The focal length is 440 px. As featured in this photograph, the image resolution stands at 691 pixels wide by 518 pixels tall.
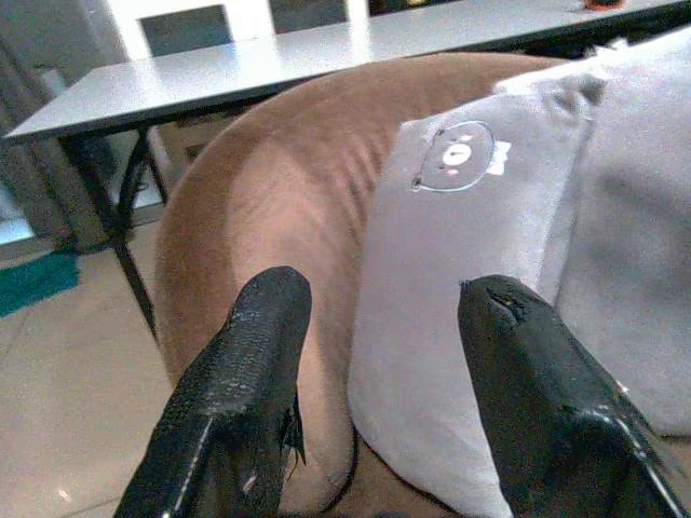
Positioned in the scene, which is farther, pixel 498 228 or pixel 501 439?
pixel 498 228

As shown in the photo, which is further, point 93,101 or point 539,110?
point 93,101

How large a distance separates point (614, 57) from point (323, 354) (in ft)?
1.352

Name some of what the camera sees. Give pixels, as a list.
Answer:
- bear pillow (454,281)

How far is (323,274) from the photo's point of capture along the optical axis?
556 mm

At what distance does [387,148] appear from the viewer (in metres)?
0.644

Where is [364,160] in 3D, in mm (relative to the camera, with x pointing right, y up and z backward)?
(18, 137, -627)

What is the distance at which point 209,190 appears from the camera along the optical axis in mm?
508

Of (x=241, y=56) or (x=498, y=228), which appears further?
(x=241, y=56)

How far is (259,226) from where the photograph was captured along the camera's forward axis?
19.54 inches

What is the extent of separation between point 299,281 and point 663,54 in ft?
1.483

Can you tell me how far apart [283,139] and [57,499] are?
905 millimetres

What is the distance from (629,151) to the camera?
1.270 feet

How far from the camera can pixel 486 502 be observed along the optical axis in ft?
1.283

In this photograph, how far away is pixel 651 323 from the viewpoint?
0.406 m

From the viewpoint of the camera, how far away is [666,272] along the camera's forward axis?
1.278 feet

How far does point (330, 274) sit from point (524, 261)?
0.258m

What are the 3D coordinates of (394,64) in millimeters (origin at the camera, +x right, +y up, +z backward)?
(68, 310, -711)
